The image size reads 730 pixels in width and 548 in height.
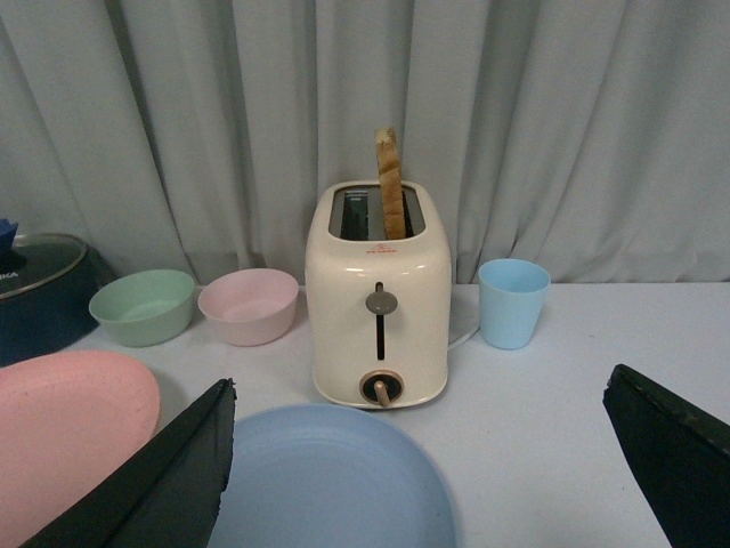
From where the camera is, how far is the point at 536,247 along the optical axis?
58.5 cm

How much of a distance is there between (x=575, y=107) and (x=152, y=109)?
1.520 ft

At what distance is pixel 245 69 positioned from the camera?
1.521 feet

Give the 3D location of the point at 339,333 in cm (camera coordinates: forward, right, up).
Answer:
(38.5, -2.2, -4.6)

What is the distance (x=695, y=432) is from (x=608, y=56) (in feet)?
1.592

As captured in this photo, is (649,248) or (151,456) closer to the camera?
(151,456)

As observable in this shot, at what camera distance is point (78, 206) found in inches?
22.29

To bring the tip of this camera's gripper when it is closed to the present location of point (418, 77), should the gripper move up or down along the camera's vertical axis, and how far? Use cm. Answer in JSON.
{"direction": "up", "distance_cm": 23.1}

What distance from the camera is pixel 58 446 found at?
403mm

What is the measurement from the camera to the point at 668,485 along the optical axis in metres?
0.080

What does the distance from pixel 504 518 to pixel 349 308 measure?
201 mm

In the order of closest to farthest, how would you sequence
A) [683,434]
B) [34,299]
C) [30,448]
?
[683,434] → [30,448] → [34,299]

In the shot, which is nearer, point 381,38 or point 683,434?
point 683,434

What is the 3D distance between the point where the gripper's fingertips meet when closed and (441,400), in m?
0.371

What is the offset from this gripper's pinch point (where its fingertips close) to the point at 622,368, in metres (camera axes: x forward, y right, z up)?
(-0.003, 0.047, 0.003)

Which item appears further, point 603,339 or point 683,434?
point 603,339

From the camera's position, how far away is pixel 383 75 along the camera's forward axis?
0.483m

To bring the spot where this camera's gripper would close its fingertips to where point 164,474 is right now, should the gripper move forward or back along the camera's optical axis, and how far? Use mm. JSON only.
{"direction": "back", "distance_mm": 26}

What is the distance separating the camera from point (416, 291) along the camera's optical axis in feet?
1.205

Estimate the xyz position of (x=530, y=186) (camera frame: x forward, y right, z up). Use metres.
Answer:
(0.534, 0.195, 0.110)

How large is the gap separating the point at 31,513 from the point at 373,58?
50.7 centimetres

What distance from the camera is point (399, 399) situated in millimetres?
419

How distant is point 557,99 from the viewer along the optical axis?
471 millimetres

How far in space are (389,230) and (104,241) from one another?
1.304 ft

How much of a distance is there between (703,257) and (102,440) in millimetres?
744

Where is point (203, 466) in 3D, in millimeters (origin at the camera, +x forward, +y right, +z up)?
(86, -31, -35)

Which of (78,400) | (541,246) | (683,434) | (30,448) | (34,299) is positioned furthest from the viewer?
(541,246)
